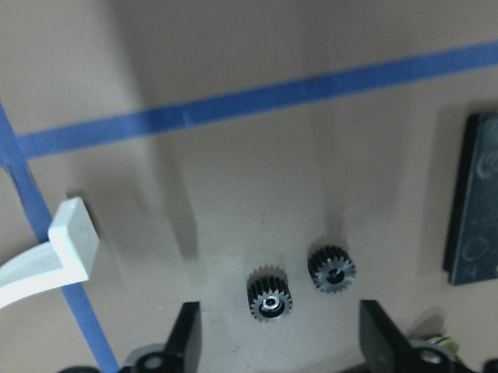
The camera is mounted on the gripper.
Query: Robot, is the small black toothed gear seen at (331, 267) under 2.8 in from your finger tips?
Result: yes
